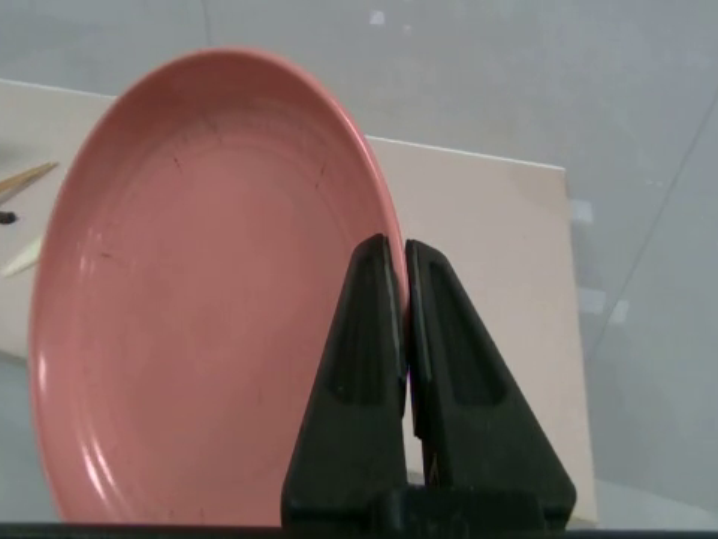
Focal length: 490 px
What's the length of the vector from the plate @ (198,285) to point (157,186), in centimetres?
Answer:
4.2 centimetres
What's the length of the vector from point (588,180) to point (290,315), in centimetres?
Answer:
76.0 centimetres
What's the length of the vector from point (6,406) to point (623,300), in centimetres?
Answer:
94.5 centimetres
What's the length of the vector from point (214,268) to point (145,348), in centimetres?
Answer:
4.4 centimetres
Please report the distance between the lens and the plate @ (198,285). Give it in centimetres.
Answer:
17.7 centimetres
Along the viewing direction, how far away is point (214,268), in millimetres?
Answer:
174 millimetres
